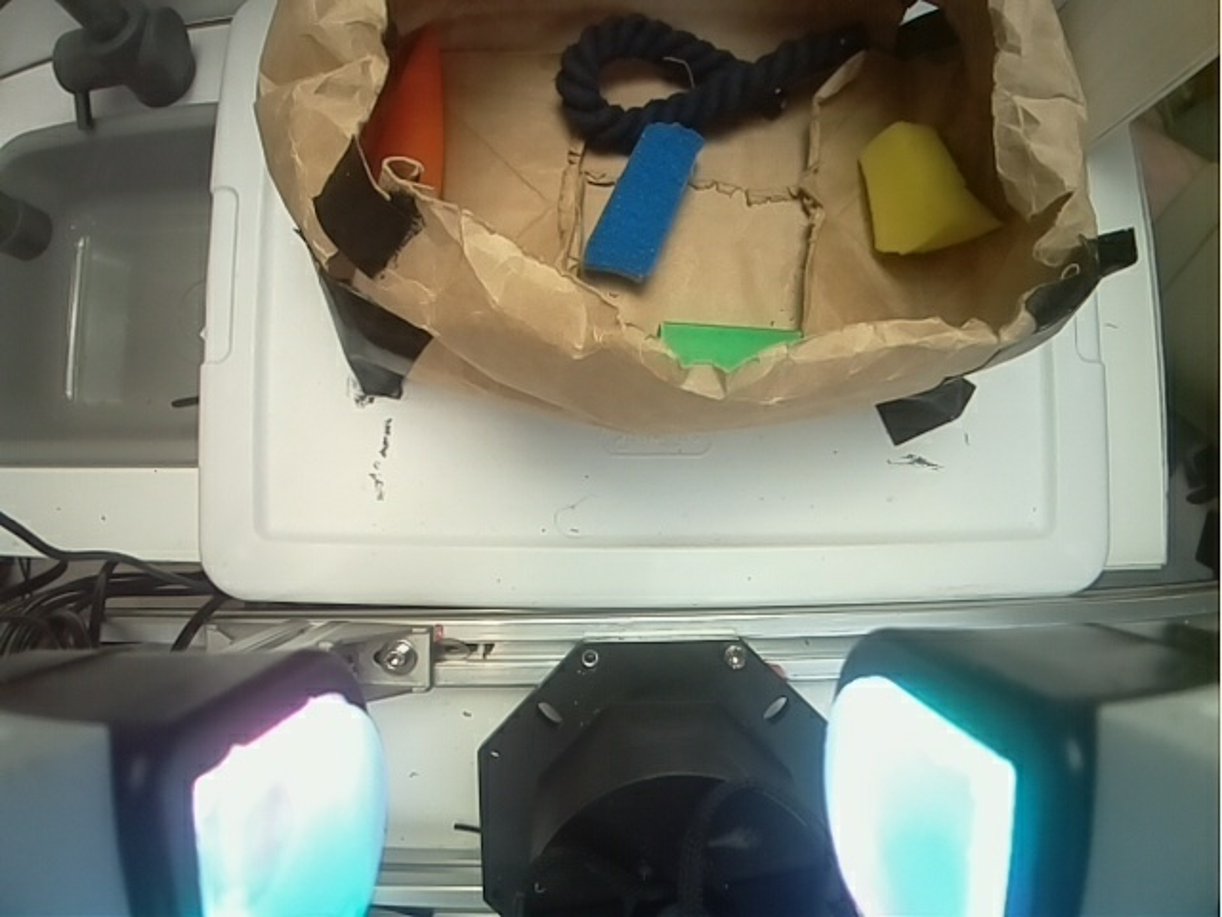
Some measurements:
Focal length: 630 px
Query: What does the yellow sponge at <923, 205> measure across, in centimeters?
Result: That'd be about 3.9cm.
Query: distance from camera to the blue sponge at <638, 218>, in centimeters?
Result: I'd estimate 26.3cm.
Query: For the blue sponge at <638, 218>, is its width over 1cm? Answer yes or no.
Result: Yes.
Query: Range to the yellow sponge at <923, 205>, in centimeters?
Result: 24.6cm or so.
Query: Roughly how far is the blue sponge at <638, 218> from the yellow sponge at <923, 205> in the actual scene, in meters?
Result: Somewhere around 0.115m.
